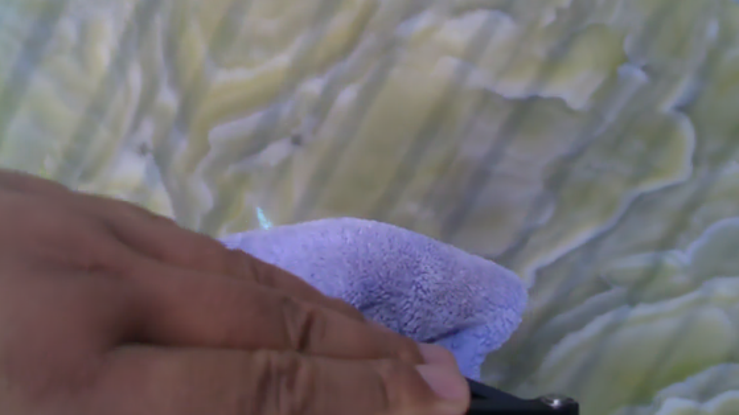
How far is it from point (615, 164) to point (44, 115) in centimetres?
31.4

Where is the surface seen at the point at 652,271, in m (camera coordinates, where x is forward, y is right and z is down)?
(0.360, 0.171, 0.039)

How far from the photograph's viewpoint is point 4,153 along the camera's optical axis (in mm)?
318

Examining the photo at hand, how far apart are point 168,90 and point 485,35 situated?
0.567 ft

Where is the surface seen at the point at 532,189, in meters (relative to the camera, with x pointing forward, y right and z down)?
(0.344, 0.094, -0.010)

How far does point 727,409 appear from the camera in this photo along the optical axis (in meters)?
0.382

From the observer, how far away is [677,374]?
0.375 m

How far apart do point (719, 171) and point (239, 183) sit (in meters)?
0.278

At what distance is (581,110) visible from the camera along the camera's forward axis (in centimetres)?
33.6

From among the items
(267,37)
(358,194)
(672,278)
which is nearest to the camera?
(267,37)

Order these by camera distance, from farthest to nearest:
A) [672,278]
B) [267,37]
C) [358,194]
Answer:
[672,278], [358,194], [267,37]

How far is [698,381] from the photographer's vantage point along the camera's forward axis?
377mm

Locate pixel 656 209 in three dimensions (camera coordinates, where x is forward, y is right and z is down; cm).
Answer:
(35.2, 16.9, 0.1)

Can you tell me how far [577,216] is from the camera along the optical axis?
34.9 cm

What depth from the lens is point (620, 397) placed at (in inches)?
14.78

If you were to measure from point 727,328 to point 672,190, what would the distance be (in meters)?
0.098

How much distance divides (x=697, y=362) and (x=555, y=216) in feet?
0.446

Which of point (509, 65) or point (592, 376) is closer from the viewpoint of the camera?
point (509, 65)

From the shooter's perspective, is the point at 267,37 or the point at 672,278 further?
the point at 672,278

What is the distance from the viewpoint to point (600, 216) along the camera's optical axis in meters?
0.350

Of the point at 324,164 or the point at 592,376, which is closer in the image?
the point at 324,164

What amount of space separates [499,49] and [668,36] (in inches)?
3.79

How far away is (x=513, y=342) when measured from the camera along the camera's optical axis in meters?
0.363
